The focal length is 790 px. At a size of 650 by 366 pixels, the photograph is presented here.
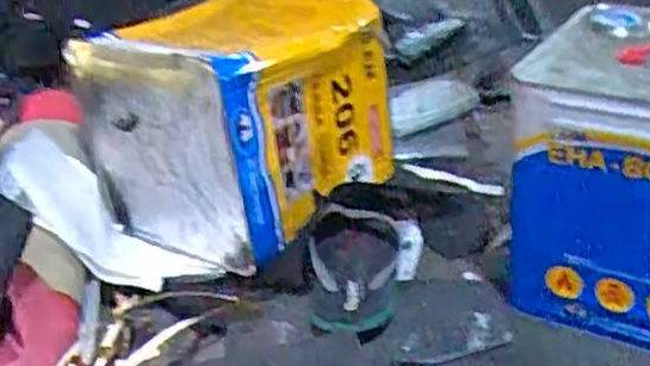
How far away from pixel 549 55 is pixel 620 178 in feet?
0.419

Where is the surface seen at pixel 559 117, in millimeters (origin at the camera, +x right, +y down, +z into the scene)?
(203, -57, 667)

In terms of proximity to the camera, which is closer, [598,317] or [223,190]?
[598,317]

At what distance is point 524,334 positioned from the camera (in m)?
0.749

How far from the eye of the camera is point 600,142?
2.134 feet

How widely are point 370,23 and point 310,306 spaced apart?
0.324m

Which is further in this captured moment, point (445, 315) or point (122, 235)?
point (122, 235)

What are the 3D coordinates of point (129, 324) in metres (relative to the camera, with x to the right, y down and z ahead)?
(-0.186, 0.137, 0.775)

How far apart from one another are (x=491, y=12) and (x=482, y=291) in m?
0.595

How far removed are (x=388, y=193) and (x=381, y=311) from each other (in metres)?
0.158

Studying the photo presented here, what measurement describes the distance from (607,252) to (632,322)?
73mm

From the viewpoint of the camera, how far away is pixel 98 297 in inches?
31.37

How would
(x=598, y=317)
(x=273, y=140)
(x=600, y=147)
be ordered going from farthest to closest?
(x=273, y=140)
(x=598, y=317)
(x=600, y=147)

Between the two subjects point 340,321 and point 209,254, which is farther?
point 209,254

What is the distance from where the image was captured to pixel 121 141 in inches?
35.91

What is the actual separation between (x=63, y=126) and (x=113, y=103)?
0.082m

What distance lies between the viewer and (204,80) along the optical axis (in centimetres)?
76.6

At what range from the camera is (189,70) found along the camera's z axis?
0.778 m

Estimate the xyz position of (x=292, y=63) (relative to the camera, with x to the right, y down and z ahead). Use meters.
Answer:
(-0.031, -0.118, 0.796)

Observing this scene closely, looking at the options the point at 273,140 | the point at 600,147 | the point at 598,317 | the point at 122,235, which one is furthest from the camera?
the point at 122,235

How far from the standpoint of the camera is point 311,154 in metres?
0.845

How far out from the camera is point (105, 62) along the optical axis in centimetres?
85.2

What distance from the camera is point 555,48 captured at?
69.5 cm
